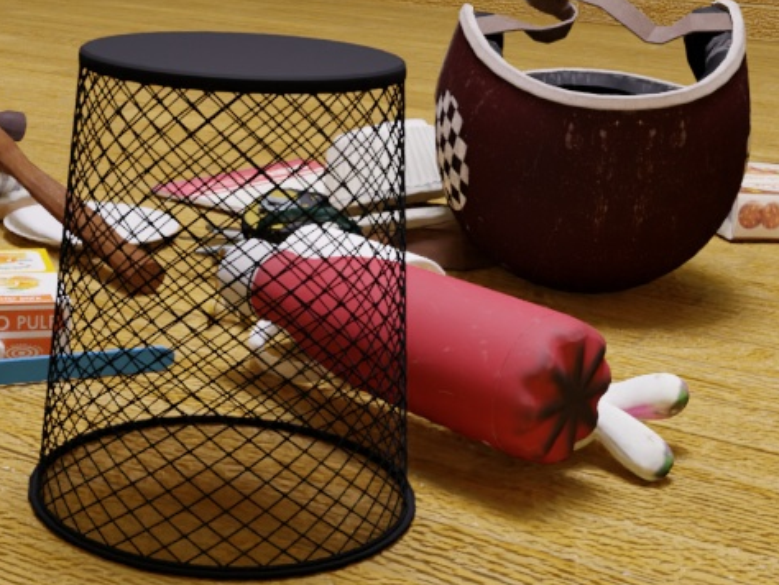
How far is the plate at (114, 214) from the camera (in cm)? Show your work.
Endpoints: (3, 223), (180, 224)
Real span ≈ 13.8 cm
Span in pixels = √((180 - 3)² + (224 - 223)²) = 177 px
Focal length ≈ 1510 px
Distance = focal length · real span / span in pixels = 1510 · 13.8 / 177 = 117.7 cm
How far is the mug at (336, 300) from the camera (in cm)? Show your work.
Endpoints: (252, 274), (404, 340)
Real span ≈ 9.9 cm
Span in pixels = √((404 - 252)² + (340 - 274)²) = 166 px
Distance = focal length · real span / span in pixels = 1510 · 9.9 / 166 = 90.1 cm
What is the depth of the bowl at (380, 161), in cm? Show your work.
Endpoints: (316, 185), (438, 166)
Real span ≈ 10.1 cm
Span in pixels = √((438 - 316)² + (185 - 166)²) = 123 px
Distance = focal length · real span / span in pixels = 1510 · 10.1 / 123 = 124.0 cm
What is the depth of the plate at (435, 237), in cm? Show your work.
Endpoints: (373, 213), (489, 266)
Real span ≈ 10.0 cm
Span in pixels = √((489 - 373)² + (266 - 213)²) = 128 px
Distance = focal length · real span / span in pixels = 1510 · 10.0 / 128 = 118.0 cm
